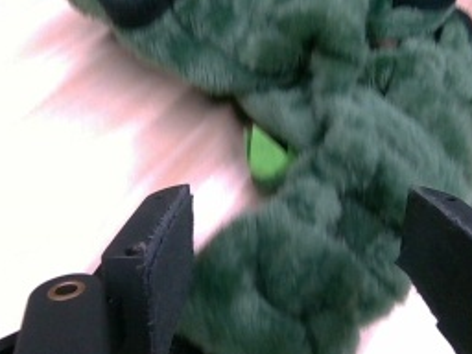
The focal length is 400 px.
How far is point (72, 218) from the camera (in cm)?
14.7
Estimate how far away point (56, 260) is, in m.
0.139
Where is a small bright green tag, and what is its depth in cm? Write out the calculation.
Pixel: (268, 157)
Edge pixels: (268, 135), (268, 187)
Span in the image = 187 - 135 = 52 px
Physical span ≈ 2.1 cm
Depth = focal length * physical span / span in the image = 400 * 2.1 / 52 = 16.2 cm
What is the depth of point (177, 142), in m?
0.170
